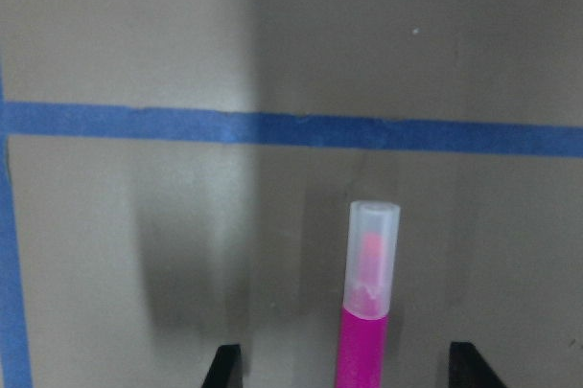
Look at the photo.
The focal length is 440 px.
Right now, the pink pen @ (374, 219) is 5.5 cm from the gripper tips.
